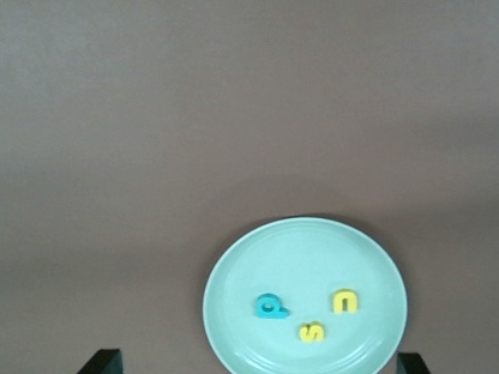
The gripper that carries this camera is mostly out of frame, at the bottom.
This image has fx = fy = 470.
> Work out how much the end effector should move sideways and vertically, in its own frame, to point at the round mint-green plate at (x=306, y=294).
right by 0.026 metres, down by 0.077 metres
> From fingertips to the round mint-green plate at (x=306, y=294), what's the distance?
0.308 metres
